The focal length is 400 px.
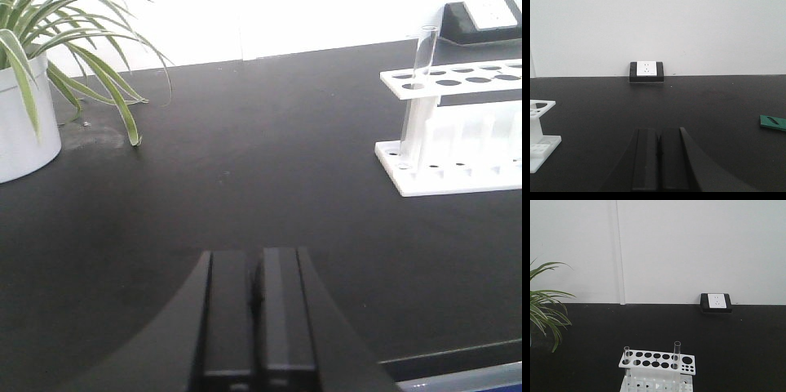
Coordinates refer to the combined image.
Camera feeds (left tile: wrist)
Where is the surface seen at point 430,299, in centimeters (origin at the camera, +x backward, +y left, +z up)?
(-28.8, -12.6, -8.6)

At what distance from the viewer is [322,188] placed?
1.380ft

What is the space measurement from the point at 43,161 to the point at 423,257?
44.8 cm

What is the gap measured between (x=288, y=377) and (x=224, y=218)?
31.8cm

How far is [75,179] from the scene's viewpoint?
0.47 meters

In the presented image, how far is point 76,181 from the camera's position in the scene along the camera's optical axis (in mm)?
473

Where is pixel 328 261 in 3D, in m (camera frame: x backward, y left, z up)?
(-0.328, -0.062, -0.068)

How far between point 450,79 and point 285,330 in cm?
38.9

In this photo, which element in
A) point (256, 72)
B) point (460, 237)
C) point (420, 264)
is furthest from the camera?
point (256, 72)

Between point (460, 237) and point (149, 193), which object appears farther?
point (149, 193)

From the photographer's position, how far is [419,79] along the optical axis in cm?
38.9

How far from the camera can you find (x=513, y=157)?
41.8cm

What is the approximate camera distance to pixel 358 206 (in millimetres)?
387

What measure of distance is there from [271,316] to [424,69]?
0.36 m

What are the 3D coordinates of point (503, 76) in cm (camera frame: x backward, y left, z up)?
(-39.1, -24.3, 9.9)

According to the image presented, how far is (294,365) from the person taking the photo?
0.07 metres

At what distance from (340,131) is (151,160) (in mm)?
249

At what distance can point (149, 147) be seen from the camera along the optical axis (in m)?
0.54

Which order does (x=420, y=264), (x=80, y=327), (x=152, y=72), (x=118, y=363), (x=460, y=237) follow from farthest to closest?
(x=152, y=72) > (x=460, y=237) > (x=420, y=264) > (x=80, y=327) > (x=118, y=363)

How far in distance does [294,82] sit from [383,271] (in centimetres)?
47.4

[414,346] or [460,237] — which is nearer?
[414,346]

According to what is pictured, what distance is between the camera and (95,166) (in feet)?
1.65

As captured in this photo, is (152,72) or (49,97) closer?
(49,97)
